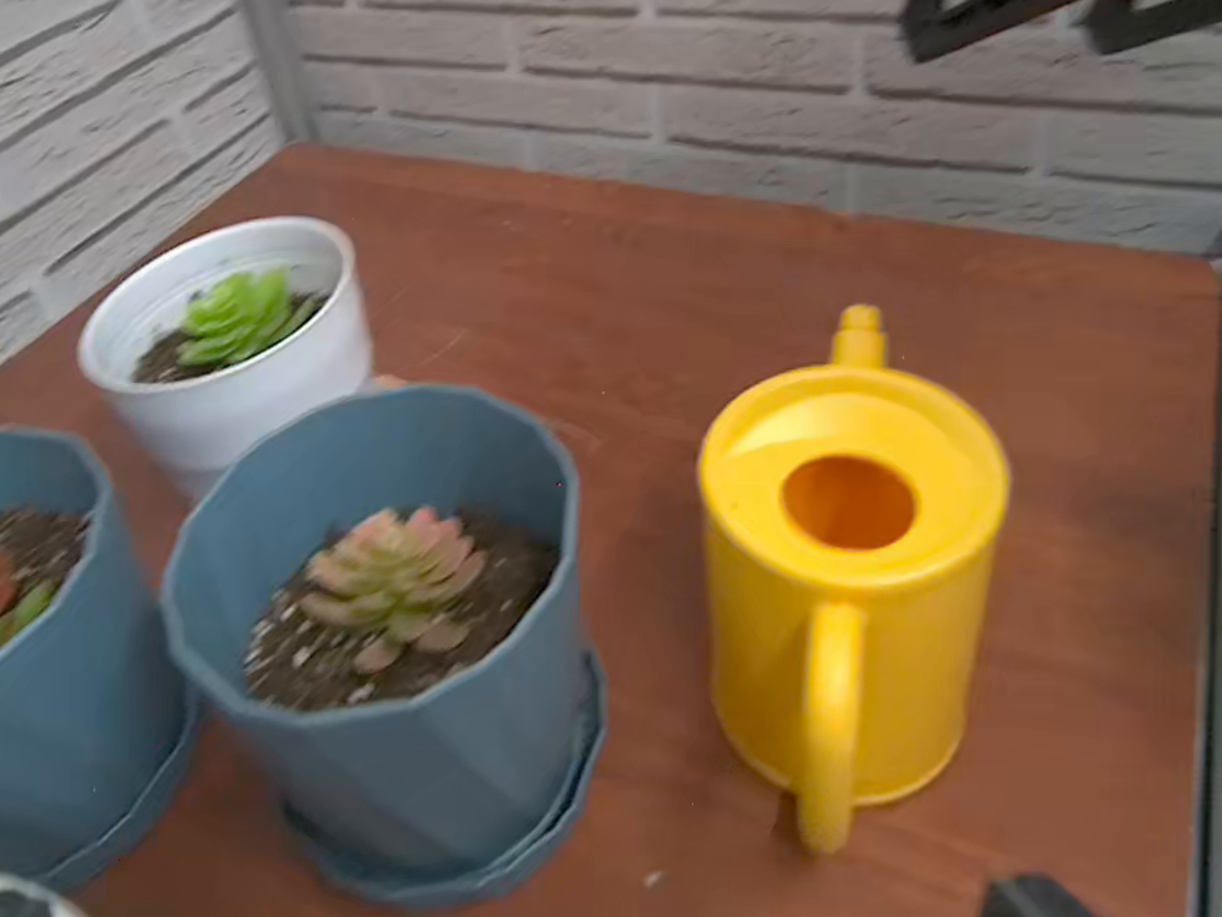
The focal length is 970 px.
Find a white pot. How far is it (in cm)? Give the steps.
Location: (194, 423)
Edge pixels: (121, 414), (355, 257)
Span in the image = sqrt((355 - 121)**2 + (414 - 257)**2) = 282 px
Real span ~ 12.6 cm
Depth = focal length * real span / span in the image = 970 * 12.6 / 282 = 43.3 cm
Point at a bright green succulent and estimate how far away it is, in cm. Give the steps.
Location: (243, 315)
Edge pixels: (179, 359), (290, 285)
Span in the image = sqrt((290 - 179)**2 + (359 - 285)**2) = 133 px
Real span ~ 6.2 cm
Depth = focal length * real span / span in the image = 970 * 6.2 / 133 = 45.2 cm
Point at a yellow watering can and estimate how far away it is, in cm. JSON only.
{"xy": [850, 465], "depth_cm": 32.4}
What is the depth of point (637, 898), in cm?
34.1
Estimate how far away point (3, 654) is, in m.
0.307
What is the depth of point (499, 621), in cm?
33.6
